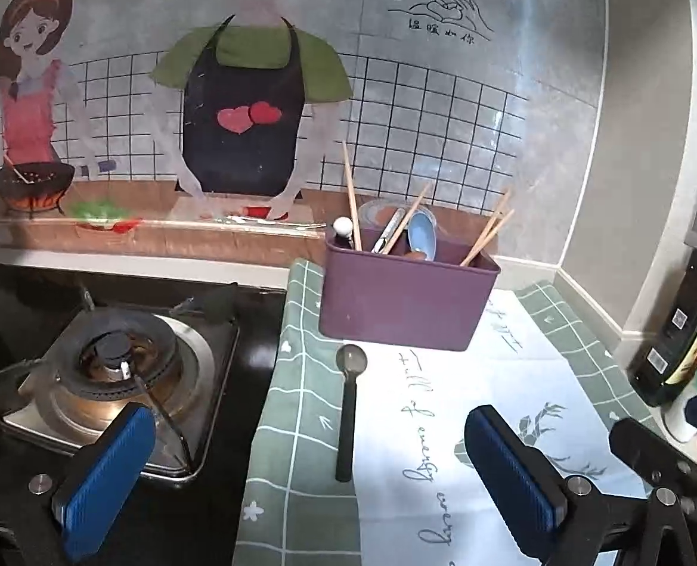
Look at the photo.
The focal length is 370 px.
Say the depth of the blue spoon at pixel <423, 235>. (Unit: centimetres)

41.6

Camera-to-purple utensil bin at pixel <405, 290> range in centimetres?

37.2

Where along the depth axis is pixel <459, 258>, counting from the camera in centimetres?

43.5

Please determine whether pixel <552, 252> is closer to the camera than pixel <159, 377>. (Y/N)

N

Calculate the distance from the purple utensil bin at pixel <405, 290> to the blue spoon at pixel <423, 235>. (Unit: centimetres)

8.1

Tell me if pixel <246, 167> is beyond 70 centimetres from the camera. (Y/N)

N

